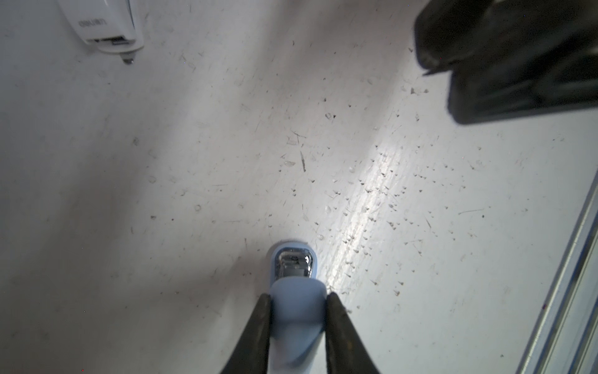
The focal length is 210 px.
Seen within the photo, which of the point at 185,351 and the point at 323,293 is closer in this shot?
the point at 323,293

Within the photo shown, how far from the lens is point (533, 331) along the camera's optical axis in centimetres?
15.6

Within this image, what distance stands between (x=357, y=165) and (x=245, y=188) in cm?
7.2

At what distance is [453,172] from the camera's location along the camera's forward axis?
14.5cm

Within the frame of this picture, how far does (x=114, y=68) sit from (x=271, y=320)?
0.484 feet

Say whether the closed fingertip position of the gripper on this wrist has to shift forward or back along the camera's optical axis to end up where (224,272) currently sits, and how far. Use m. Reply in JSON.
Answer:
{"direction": "forward", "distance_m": 0.031}

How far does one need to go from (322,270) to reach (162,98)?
0.441 ft

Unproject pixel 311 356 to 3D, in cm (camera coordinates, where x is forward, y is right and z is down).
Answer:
(8.8, 0.6, 6.8)

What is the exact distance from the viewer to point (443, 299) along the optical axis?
5.72 inches

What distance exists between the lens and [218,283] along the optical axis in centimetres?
12.5

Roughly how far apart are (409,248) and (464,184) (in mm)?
58

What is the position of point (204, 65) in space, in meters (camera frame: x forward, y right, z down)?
(0.123, -0.054, -0.064)

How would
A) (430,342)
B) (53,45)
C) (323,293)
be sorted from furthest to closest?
(430,342), (53,45), (323,293)

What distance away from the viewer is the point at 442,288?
14.5 centimetres

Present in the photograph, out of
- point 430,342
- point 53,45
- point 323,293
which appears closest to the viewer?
point 323,293

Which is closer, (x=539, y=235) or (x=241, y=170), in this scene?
(x=241, y=170)

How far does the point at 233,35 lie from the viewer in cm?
12.5

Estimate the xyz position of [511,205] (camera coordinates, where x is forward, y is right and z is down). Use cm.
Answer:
(15.2, 15.4, 1.6)

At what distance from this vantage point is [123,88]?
0.386 ft

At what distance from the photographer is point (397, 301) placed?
14.1cm

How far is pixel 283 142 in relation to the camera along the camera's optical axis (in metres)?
0.129

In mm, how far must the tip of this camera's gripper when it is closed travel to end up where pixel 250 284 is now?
44

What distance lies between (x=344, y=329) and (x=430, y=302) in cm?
10.9

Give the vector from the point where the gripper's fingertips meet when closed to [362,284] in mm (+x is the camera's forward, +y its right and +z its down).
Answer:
(43, 43, 11)

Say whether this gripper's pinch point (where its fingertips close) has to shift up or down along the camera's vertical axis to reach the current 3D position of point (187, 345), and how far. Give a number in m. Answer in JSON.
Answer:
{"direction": "down", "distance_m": 0.039}

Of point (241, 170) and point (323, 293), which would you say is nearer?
point (323, 293)

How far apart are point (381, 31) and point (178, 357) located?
0.738ft
